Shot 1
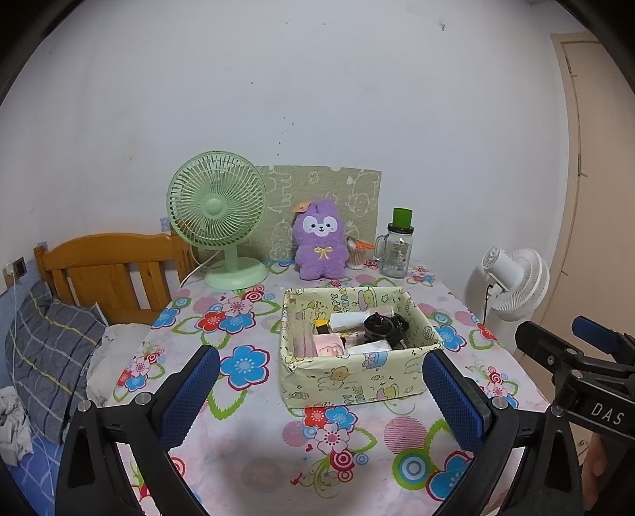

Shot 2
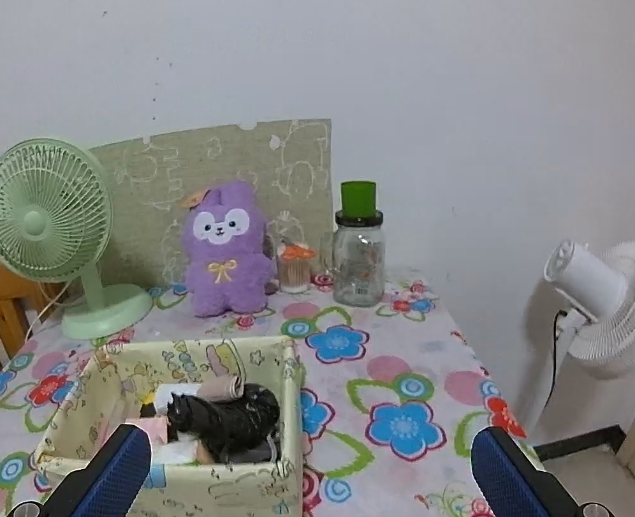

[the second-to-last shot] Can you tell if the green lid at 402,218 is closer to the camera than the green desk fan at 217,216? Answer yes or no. no
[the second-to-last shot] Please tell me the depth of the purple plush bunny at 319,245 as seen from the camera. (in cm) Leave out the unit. 61.3
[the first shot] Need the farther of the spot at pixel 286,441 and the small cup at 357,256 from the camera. small cup at 357,256
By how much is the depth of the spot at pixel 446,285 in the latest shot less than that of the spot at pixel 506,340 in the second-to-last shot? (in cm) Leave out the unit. 35.6
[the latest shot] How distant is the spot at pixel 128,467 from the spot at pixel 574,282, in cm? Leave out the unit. 71.7
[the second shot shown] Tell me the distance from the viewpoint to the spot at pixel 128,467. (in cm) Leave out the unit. 8.6
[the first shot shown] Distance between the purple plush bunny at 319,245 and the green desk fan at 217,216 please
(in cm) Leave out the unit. 26.5
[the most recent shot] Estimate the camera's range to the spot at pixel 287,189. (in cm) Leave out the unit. 68.3
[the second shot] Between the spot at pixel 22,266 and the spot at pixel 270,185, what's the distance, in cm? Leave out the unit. 43.0
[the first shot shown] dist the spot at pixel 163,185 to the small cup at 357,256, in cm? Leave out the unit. 62.9
